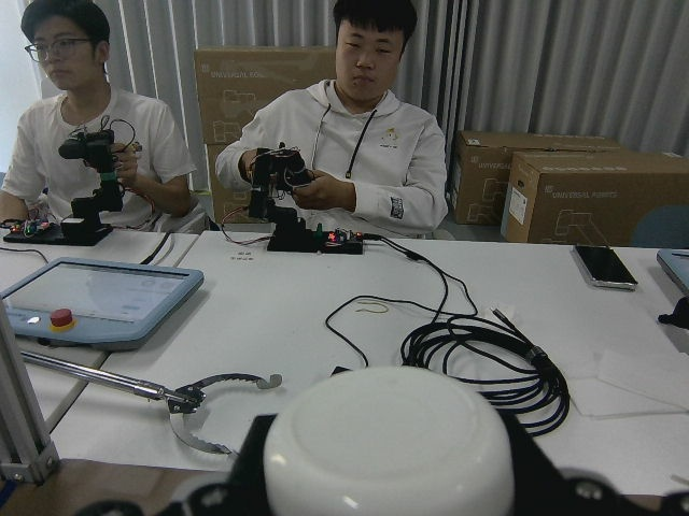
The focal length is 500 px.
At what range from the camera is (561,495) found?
0.356 feet

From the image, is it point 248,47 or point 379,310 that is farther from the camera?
point 248,47

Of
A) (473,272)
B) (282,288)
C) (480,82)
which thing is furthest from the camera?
(480,82)

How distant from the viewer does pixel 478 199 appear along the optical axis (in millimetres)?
2981

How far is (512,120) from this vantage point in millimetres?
3198

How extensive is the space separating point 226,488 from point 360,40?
1197 mm

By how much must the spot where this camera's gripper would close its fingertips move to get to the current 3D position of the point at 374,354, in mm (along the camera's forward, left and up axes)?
(582, -29, -85)

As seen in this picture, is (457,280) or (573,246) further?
(573,246)

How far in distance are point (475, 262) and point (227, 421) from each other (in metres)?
0.595

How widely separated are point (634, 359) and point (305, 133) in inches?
37.25

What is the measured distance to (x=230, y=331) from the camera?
30.81 inches

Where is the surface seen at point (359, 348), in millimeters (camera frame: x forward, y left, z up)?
(751, -18, -136)

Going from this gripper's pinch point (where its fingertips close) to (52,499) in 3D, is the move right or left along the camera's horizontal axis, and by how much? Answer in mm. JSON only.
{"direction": "left", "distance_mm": 265}

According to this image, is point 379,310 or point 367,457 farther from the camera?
point 379,310

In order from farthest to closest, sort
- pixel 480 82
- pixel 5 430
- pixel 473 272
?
1. pixel 480 82
2. pixel 473 272
3. pixel 5 430

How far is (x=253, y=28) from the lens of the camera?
116.85 inches

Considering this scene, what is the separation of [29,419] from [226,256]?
1.992ft

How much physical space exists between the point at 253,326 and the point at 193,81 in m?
2.735

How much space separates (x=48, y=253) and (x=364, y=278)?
0.636 metres

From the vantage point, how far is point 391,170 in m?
1.309

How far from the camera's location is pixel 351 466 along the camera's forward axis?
0.359ft

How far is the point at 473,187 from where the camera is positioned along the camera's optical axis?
295.6 cm

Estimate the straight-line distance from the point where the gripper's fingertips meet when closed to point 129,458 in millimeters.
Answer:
509

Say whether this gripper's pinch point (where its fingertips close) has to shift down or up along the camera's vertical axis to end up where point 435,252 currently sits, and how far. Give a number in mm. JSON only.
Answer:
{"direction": "up", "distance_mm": 70}

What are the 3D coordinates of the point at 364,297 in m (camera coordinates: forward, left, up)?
(0.883, -0.031, -0.069)

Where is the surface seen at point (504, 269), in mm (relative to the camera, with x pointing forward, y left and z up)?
(986, -310, -22)

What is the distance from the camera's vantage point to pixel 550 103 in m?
3.164
